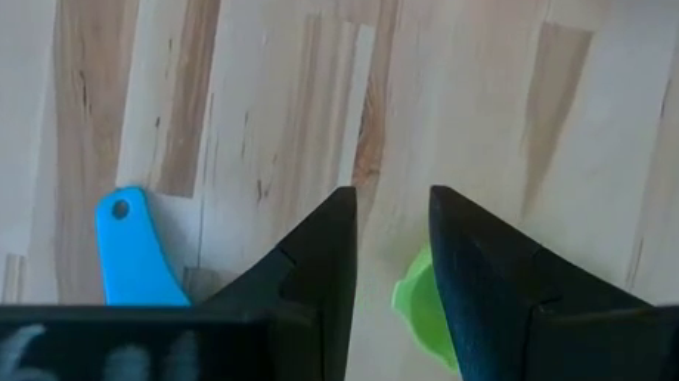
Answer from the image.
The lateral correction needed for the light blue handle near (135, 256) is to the left.
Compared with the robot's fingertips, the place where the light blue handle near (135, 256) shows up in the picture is lower.
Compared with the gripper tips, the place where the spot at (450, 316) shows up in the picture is lower.
